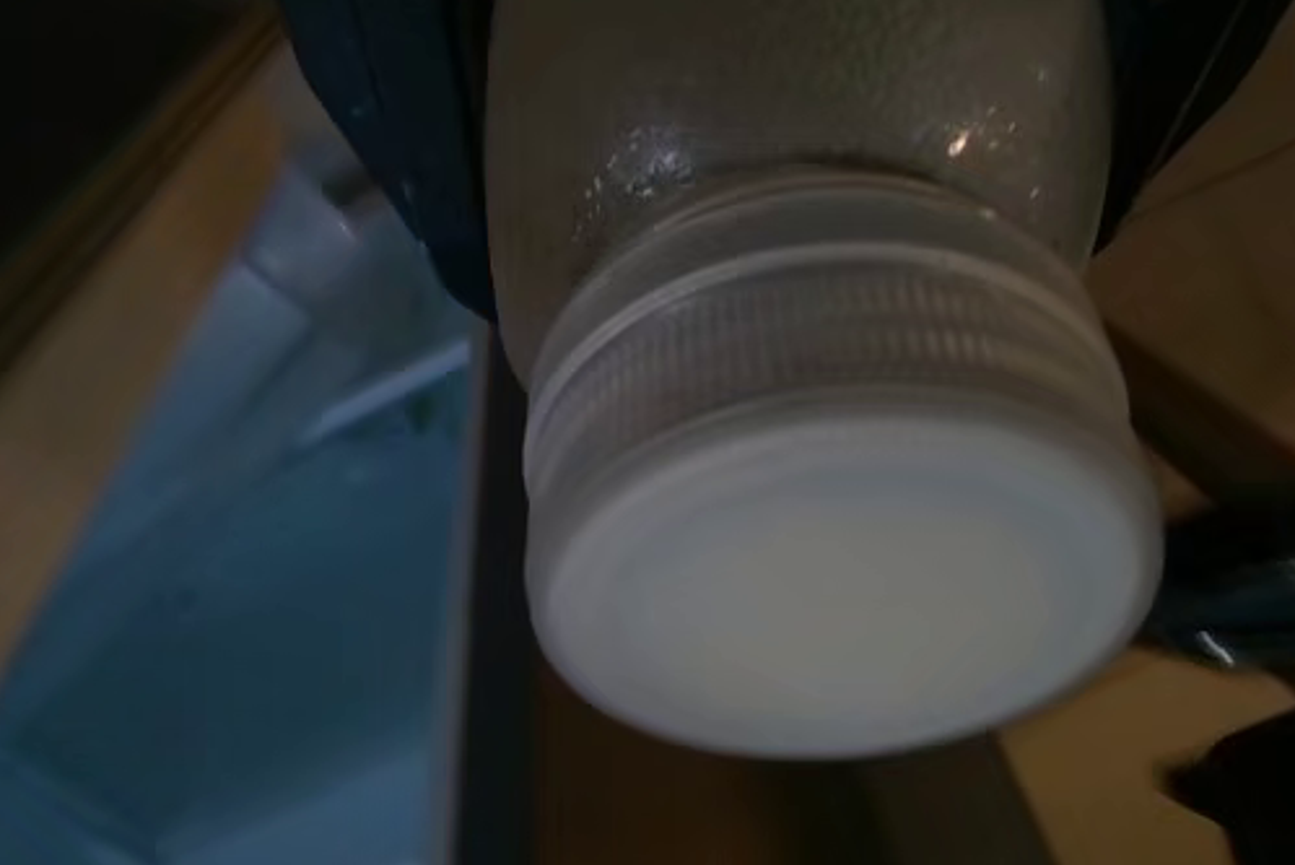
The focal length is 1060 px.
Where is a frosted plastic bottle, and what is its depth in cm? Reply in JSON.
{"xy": [842, 492], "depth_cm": 5.8}
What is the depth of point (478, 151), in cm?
7.3
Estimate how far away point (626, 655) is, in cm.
6.7
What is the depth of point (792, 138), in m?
0.062
